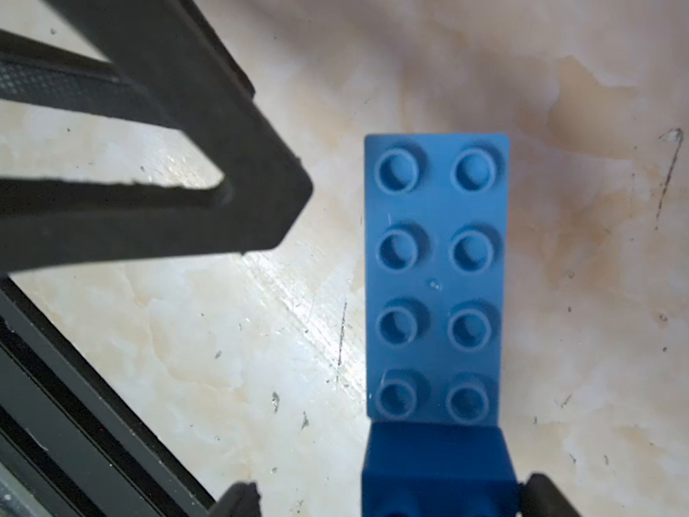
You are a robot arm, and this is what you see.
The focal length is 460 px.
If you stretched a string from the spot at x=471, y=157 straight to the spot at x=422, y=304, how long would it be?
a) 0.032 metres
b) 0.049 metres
a
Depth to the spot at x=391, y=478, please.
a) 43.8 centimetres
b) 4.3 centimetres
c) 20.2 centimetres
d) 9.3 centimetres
d
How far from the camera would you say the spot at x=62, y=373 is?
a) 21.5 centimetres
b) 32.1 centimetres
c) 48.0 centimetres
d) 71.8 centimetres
a
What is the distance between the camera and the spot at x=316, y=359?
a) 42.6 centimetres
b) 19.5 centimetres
b
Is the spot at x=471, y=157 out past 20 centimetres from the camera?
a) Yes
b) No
b
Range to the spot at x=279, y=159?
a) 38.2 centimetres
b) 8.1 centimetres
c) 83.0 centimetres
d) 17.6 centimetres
b
